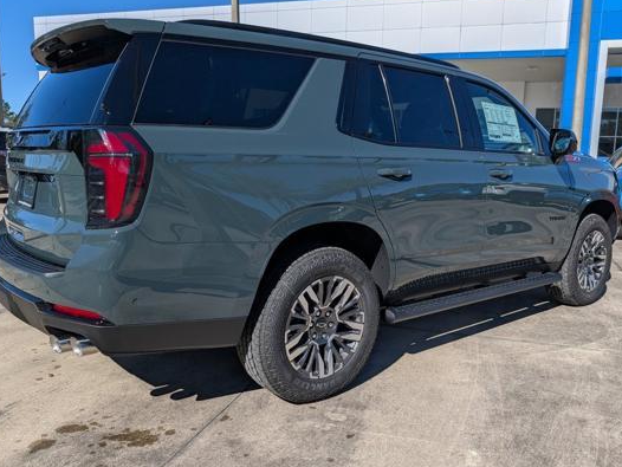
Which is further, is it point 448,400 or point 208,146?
point 448,400

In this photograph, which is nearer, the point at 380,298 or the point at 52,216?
the point at 52,216

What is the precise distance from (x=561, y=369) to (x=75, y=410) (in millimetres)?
3102

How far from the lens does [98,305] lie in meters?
2.55

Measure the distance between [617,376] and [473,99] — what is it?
2.18 m

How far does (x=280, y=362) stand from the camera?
3064 millimetres

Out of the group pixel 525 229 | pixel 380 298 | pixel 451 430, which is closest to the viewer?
pixel 451 430

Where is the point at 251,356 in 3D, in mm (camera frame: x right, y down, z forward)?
(-320, 660, 3062)

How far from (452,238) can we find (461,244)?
5.2 inches

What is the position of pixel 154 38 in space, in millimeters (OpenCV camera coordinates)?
(-743, -927, 2708)

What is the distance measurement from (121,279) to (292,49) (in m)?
1.58

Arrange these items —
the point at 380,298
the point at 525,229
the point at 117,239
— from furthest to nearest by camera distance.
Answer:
1. the point at 525,229
2. the point at 380,298
3. the point at 117,239

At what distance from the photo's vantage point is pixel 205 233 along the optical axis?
8.77 ft

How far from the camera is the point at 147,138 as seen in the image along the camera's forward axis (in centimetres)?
255

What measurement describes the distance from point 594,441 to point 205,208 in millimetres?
2308

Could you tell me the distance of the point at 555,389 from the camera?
3.52m

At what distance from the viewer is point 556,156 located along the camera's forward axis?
15.7ft

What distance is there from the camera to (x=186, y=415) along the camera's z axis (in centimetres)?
321

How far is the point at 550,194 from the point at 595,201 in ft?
3.18

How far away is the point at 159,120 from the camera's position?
2.63 m

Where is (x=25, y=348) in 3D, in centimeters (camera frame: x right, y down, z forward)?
(-209, 84, 421)

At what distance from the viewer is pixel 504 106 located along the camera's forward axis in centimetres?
454

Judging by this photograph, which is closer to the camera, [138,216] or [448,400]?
[138,216]
